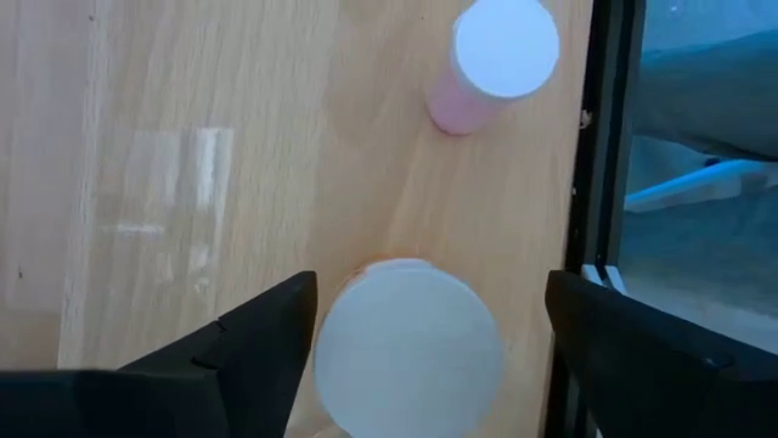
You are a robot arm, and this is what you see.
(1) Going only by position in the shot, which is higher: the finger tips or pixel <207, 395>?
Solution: The finger tips
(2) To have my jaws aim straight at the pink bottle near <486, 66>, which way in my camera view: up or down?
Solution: Up
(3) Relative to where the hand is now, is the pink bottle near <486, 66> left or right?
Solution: Right
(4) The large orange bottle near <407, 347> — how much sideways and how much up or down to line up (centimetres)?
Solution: Left 0.6 centimetres, down 0.3 centimetres
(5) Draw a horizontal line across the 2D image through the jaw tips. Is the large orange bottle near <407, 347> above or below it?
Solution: Below
